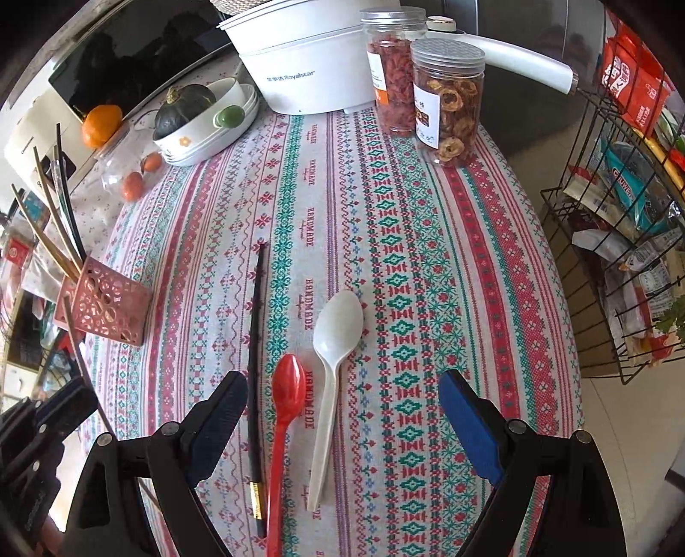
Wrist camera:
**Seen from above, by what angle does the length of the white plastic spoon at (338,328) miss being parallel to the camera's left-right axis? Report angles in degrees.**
Approximately 77°.

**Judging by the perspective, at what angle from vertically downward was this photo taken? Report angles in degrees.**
Approximately 28°.

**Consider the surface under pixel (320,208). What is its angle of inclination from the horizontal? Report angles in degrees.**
Approximately 0°.

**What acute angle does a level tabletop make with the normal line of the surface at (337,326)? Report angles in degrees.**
Approximately 78°.

